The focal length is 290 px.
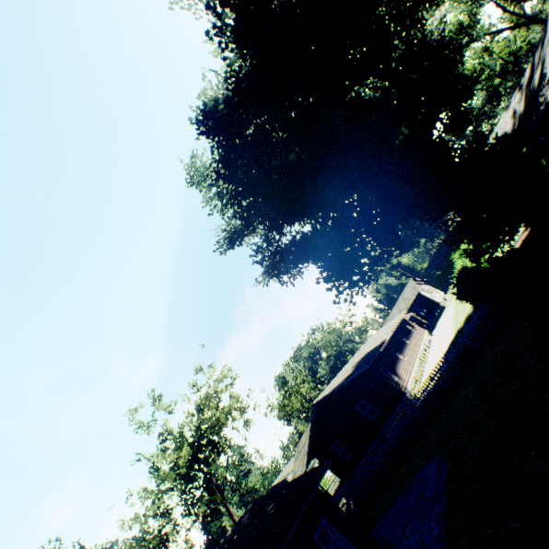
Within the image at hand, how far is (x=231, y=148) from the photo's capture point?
24.8m

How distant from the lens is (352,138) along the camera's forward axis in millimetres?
21102

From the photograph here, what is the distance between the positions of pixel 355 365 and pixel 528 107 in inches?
924

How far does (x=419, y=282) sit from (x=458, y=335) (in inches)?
1694

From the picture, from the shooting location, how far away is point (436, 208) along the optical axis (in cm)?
2212

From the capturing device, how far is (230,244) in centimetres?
3461

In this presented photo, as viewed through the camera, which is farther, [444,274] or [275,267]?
[444,274]

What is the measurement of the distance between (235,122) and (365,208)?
11.7m

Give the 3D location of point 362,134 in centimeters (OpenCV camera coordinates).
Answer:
(702, -1121, 2350)

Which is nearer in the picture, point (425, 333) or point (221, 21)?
point (221, 21)

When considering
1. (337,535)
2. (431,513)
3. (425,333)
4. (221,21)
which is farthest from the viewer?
(425,333)

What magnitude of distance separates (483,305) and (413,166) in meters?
11.6

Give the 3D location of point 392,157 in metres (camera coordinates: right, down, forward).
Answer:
(8.52, -8.51, 21.22)

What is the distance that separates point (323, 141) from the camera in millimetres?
22117

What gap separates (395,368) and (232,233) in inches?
822

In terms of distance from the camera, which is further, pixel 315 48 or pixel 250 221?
pixel 250 221

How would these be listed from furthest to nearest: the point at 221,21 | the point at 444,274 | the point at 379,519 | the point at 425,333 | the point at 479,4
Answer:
1. the point at 444,274
2. the point at 425,333
3. the point at 479,4
4. the point at 221,21
5. the point at 379,519

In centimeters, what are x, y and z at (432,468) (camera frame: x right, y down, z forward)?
(668, 819, 1263)

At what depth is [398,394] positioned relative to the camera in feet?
77.6

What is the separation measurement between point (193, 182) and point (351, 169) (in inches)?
609

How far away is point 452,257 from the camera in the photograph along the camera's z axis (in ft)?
118

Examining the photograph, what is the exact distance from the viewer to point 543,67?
16.3 m

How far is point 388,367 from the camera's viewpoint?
1068 inches
